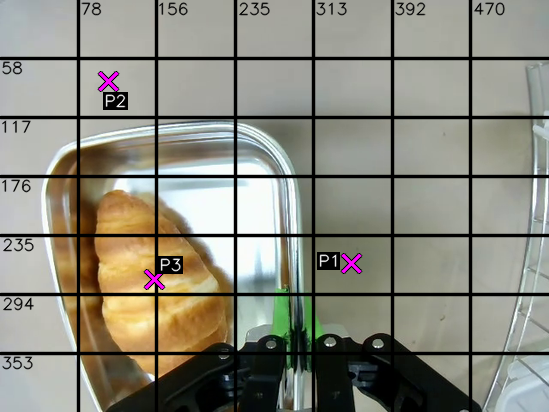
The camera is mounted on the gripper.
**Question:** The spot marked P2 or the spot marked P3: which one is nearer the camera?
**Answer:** the spot marked P3

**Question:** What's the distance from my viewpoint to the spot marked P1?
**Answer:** 18.1cm

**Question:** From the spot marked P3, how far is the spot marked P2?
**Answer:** 13.1cm

